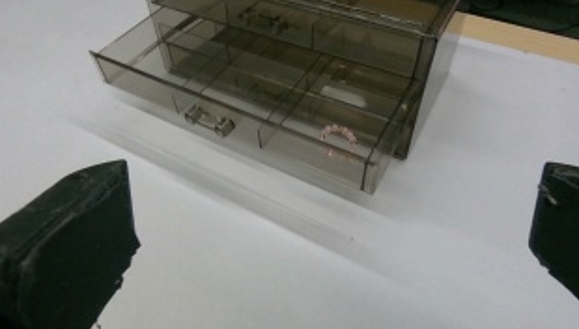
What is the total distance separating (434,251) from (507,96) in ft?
0.60

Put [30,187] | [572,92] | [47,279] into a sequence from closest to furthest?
[47,279] → [30,187] → [572,92]

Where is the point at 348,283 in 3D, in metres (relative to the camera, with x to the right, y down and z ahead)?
(0.034, 0.069, 0.240)

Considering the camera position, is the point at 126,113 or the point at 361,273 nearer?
the point at 361,273

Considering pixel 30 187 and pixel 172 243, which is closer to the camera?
pixel 172 243

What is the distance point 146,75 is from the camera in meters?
0.28

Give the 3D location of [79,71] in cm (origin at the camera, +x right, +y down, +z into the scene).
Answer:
(-20.0, -8.8, 38.4)

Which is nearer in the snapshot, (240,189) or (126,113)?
(240,189)

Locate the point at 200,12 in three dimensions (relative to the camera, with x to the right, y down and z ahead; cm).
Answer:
(-6.8, -11.6, 30.6)

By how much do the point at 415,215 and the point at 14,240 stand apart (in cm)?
24.8

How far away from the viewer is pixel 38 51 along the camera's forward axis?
41.0 centimetres

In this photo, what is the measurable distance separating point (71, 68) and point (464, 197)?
0.37 m

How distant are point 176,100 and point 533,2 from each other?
214.9cm

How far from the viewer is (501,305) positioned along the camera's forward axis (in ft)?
0.75

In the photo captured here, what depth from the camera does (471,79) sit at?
0.37 m

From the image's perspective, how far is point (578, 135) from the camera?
1.046ft

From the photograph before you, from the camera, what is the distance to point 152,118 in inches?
13.33

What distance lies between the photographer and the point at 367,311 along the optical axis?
0.751 feet

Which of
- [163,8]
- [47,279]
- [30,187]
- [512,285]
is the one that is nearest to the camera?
[47,279]

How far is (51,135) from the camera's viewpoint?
12.88 inches

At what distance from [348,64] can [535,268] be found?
0.17 meters

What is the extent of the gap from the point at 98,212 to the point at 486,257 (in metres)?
0.24

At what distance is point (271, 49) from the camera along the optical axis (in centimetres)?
29.3
